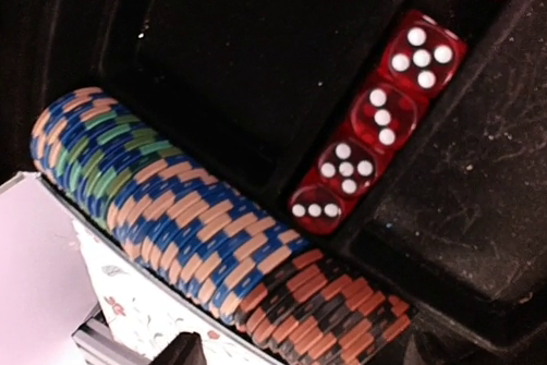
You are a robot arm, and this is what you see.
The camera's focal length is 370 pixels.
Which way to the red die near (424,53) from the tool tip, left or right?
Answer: right
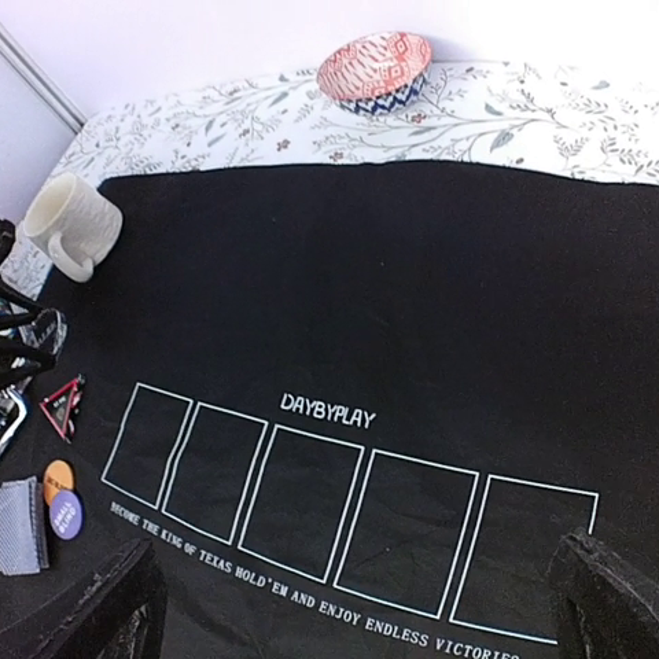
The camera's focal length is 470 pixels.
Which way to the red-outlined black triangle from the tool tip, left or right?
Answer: left
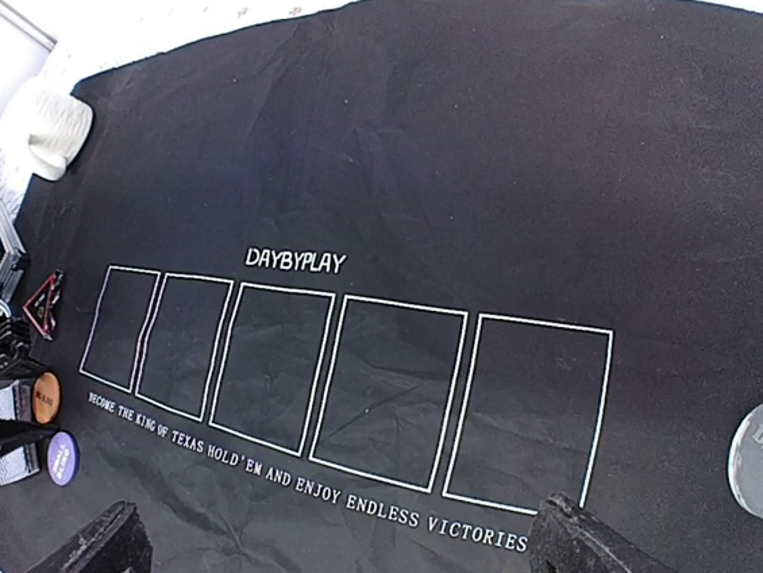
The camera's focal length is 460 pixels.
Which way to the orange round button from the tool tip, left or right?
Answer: left
